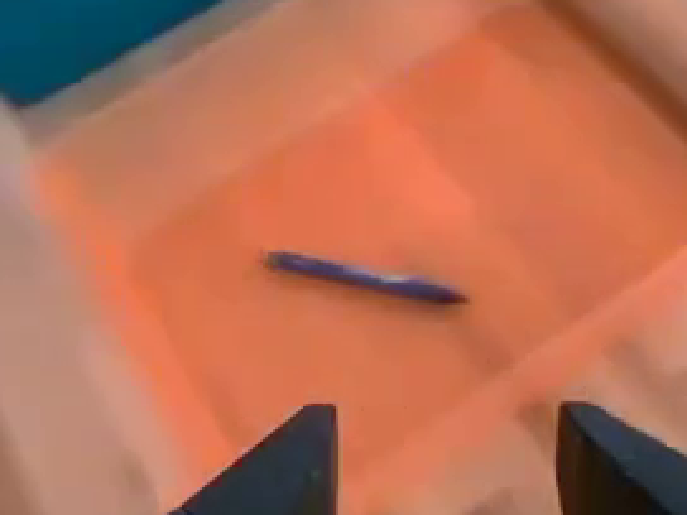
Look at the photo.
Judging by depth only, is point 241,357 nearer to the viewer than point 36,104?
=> yes
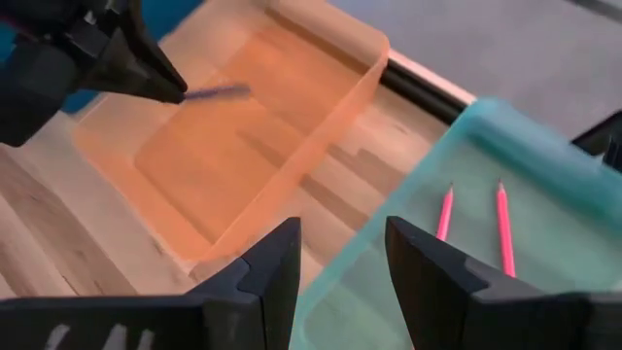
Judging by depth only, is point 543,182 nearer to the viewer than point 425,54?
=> yes
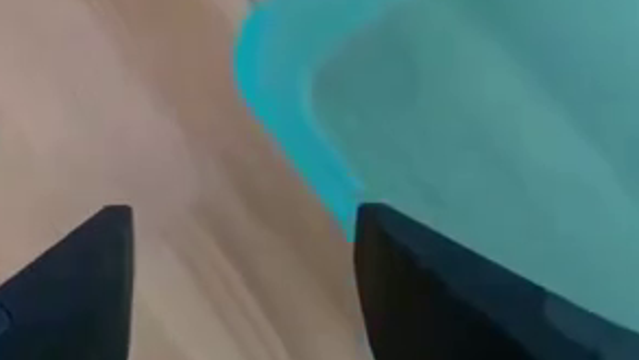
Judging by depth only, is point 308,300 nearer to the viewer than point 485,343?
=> no
